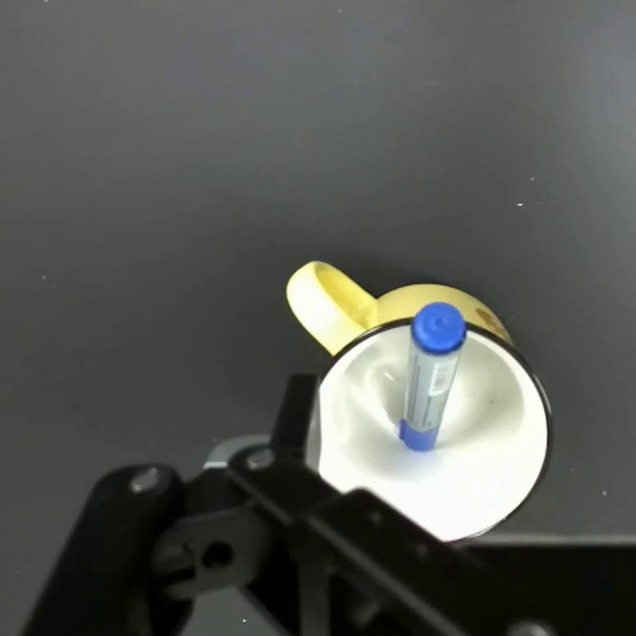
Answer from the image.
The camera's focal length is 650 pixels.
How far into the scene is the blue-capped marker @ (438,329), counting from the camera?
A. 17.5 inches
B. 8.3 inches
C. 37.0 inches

B

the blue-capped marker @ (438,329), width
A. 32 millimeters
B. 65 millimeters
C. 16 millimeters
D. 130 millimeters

C

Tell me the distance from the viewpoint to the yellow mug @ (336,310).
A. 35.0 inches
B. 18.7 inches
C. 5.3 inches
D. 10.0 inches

D

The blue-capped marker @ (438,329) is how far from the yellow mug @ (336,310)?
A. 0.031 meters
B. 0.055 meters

B

